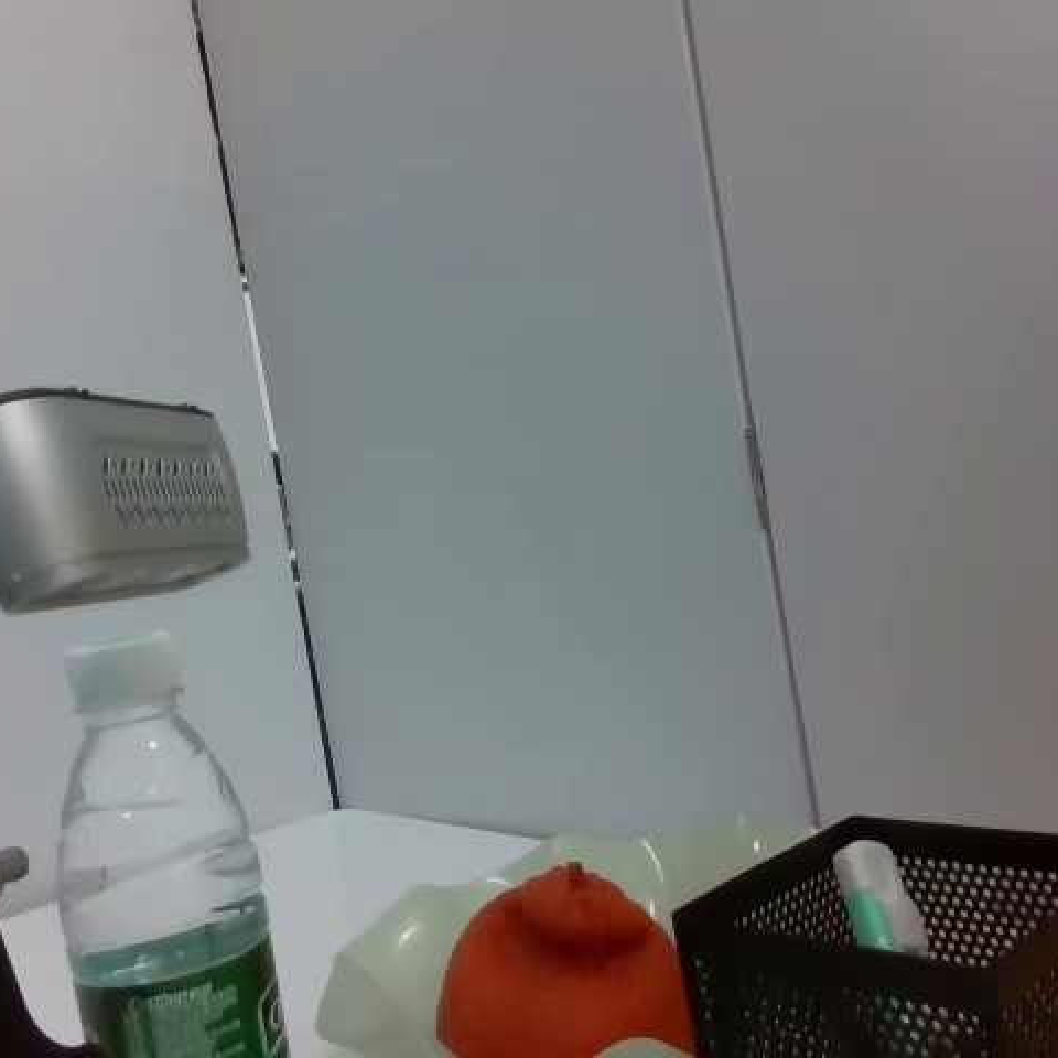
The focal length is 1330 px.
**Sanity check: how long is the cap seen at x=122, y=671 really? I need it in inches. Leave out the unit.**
1.2

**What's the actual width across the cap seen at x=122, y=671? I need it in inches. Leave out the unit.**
0.7

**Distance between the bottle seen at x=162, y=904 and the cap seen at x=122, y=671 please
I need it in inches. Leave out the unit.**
2.7

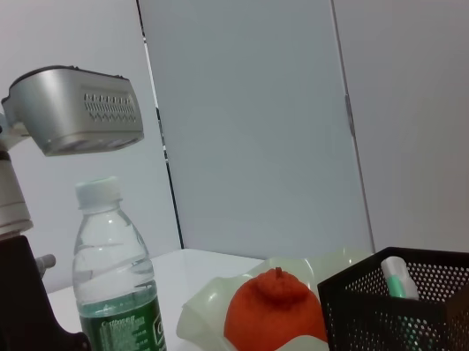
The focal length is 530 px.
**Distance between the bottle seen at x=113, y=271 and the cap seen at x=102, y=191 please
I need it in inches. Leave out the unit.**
2.3

